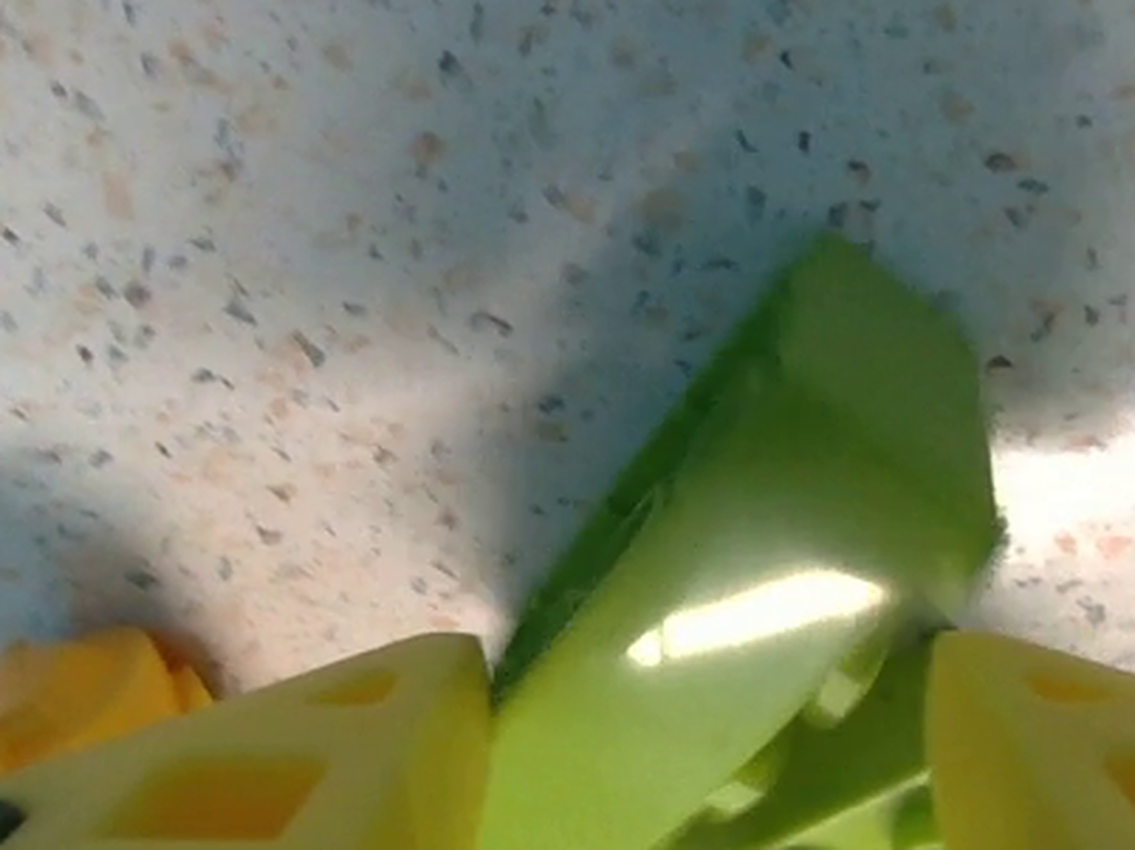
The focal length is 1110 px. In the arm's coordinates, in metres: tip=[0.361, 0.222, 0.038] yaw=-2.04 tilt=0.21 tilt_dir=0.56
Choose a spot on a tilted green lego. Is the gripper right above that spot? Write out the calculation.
Tilted green lego: at (758, 552)
Where the gripper would land: (706, 687)
Error right in the image: about 0.005 m
Error up in the image: about 0.015 m
Image right, in the arm's axes = (cos(yaw), sin(yaw)) = (cos(-2.04), sin(-2.04)) = (-0.452, -0.892)
Image up, in the arm's axes = (-sin(yaw), cos(yaw)) = (0.892, -0.452)
Move = error right * image right + error up * image up = 0.005 * (-0.452, -0.892) + 0.015 * (0.892, -0.452) = (0.011, -0.011) m
New position = tip + move = (0.361, 0.222) + (0.011, -0.011) = (0.372, 0.211) m
Length of the move = sqrt(0.011^2 + (-0.011)^2) = 0.016 m
Lined up (within 0.02 m)? 0.016 < 0.02, so yes
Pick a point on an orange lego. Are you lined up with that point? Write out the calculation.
Orange lego: at (23, 707)
Where the gripper would land: (706, 687)
Error right in the image: about -0.079 m
Error up in the image: about -0.022 m
Image right, in the arm's axes = (cos(yaw), sin(yaw)) = (cos(-2.04), sin(-2.04)) = (-0.452, -0.892)
Image up, in the arm's axes = (-sin(yaw), cos(yaw)) = (0.892, -0.452)
Move = error right * image right + error up * image up = -0.079 * (-0.452, -0.892) + (-0.022) * (0.892, -0.452) = (0.016, 0.080) m
New position = tip + move = (0.361, 0.222) + (0.016, 0.080) = (0.377, 0.302) m
Length of the move = sqrt(0.016^2 + 0.080^2) = 0.082 m
Lined up (within 0.02 m)? 0.082 >= 0.02, so no
